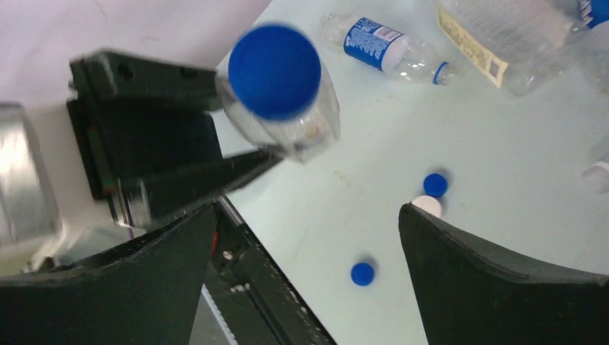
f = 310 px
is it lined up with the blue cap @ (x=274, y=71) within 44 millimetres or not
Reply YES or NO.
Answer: NO.
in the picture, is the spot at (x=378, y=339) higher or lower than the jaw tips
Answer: Lower.
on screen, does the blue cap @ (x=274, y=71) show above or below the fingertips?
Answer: Above.
